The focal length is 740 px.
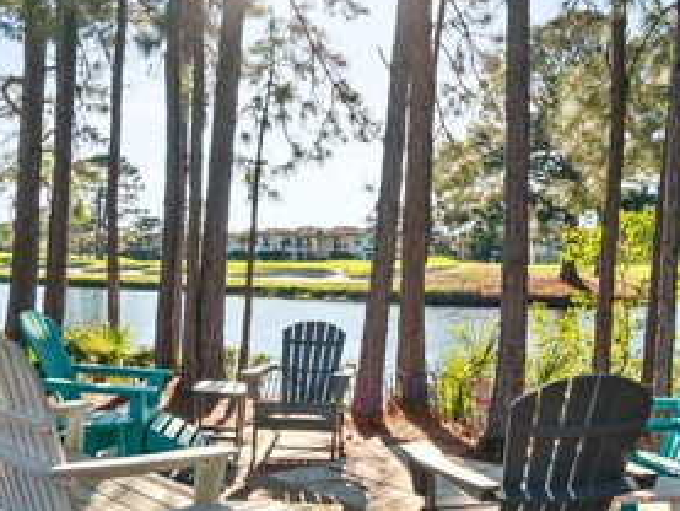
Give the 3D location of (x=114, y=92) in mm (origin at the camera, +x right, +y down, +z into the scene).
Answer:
(-2813, -2048, 9560)

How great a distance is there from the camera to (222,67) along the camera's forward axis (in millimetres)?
6340

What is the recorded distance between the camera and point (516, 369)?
500 centimetres

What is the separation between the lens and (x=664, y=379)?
21.2ft

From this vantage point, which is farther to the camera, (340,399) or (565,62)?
(565,62)

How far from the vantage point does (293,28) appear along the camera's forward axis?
8952 mm

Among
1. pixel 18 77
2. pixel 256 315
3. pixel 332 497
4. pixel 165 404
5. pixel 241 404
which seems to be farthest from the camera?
pixel 256 315

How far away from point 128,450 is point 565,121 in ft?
19.8

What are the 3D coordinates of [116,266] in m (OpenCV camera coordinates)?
(-3.08, 0.16, 10.50)

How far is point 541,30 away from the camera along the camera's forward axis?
7614 mm

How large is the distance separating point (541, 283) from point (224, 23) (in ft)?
55.8

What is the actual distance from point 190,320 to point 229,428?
1150 millimetres

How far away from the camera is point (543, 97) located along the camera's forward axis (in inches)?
334

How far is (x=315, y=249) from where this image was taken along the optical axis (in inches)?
2665

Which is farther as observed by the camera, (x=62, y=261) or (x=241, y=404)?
(x=62, y=261)

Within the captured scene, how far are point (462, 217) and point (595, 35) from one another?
6937 millimetres

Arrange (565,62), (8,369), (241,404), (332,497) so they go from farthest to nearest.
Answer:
(565,62), (241,404), (332,497), (8,369)

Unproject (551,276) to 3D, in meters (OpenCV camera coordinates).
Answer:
(6.92, 0.69, 23.64)

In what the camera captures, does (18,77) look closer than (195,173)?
No

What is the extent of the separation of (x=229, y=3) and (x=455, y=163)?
307 cm

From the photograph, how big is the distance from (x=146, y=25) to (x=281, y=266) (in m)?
39.9

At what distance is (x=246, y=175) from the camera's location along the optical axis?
35.4 ft

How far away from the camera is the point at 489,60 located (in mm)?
7824
